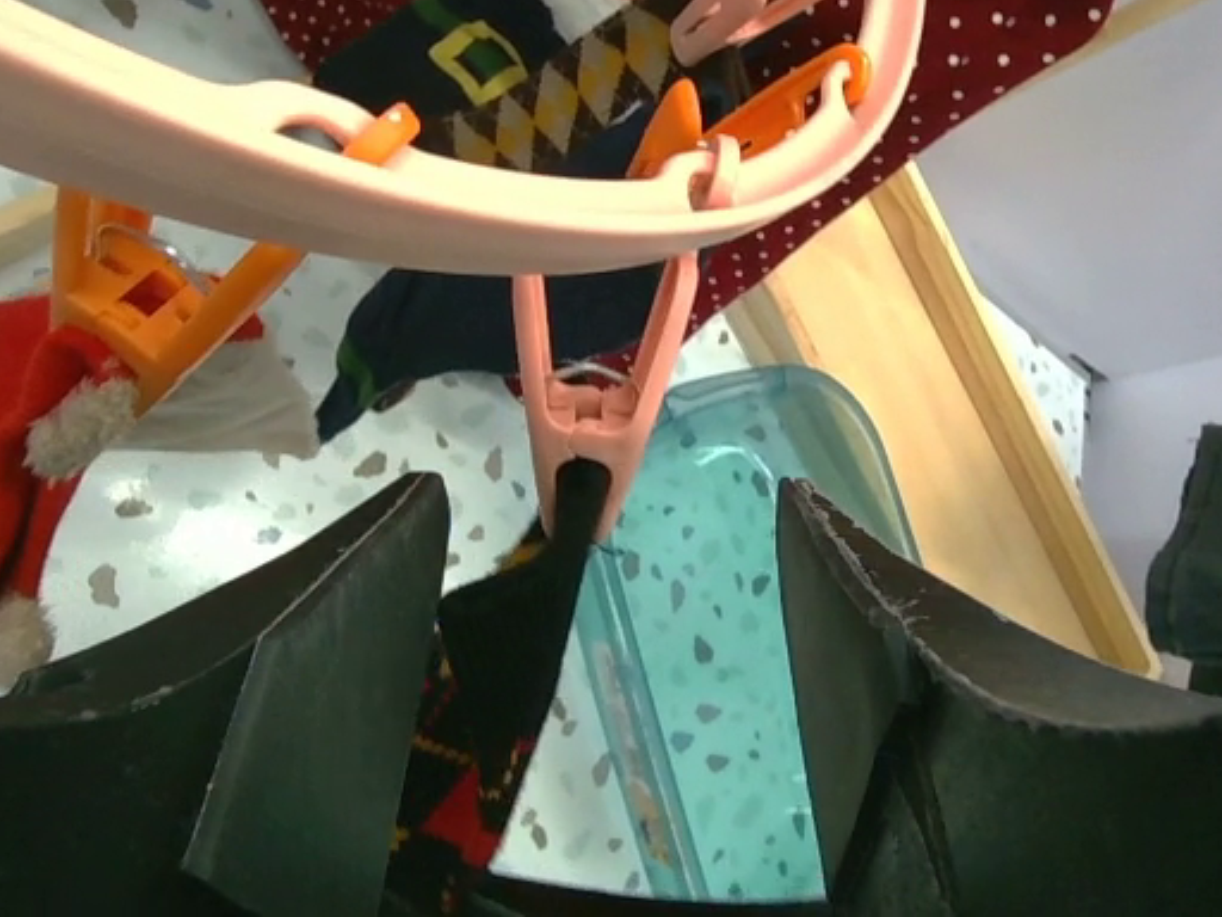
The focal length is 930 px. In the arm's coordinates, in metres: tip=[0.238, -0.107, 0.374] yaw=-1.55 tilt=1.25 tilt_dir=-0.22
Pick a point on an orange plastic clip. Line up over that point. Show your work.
Orange plastic clip: at (163, 333)
Going straight down, the gripper lands at: (168, 610)
Error right in the image ≈ -0.066 m
Error up in the image ≈ 0.016 m
Image right, in the arm's axes = (cos(yaw), sin(yaw)) = (cos(-1.55), sin(-1.55)) = (0.021, -1.000)
Image up, in the arm's axes = (-sin(yaw), cos(yaw)) = (1.000, 0.021)
Move = error right · image right + error up · image up = -0.066 · (0.021, -1.000) + 0.016 · (1.000, 0.021) = (0.015, 0.066) m
New position = tip + move = (0.238, -0.107) + (0.015, 0.066) = (0.253, -0.041) m
Distance to move = √(0.015² + 0.066²) = 0.068 m
Lined up to begin with (within 0.02 m)? 0.068 ≥ 0.02, so no
